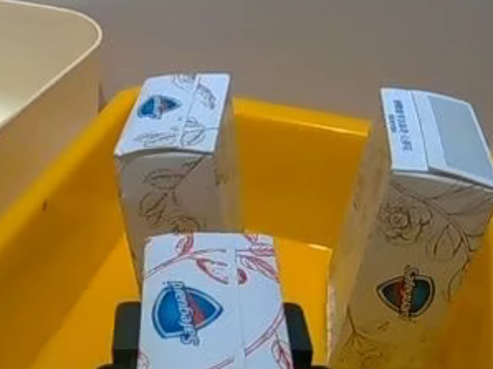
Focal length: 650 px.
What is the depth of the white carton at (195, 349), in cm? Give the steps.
Real size: about 3.4 cm
Endpoints: (140, 350), (291, 348)
Size in pixels = sqrt((291 - 140)^2 + (350 - 348)^2) = 151 px
Distance from the camera = focal length * real size / size in pixels = 650 * 3.4 / 151 = 14.6 cm
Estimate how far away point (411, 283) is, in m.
0.229
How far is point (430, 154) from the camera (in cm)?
21.2
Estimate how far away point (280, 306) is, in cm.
15.4
